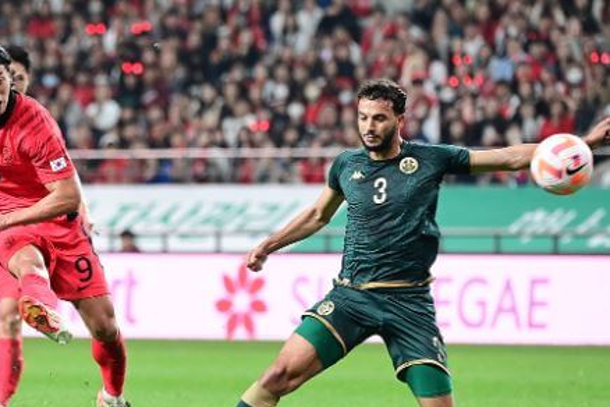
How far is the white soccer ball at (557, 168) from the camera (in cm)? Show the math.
Endpoints: (530, 164), (593, 164)
Real span: about 30.0 cm
Apparent span = 593 - 530 = 63 px
Focal length: about 3070 px
Distance from the camera = focal length * real span / apparent span = 3070 * 30.0 / 63 = 1461.9 cm
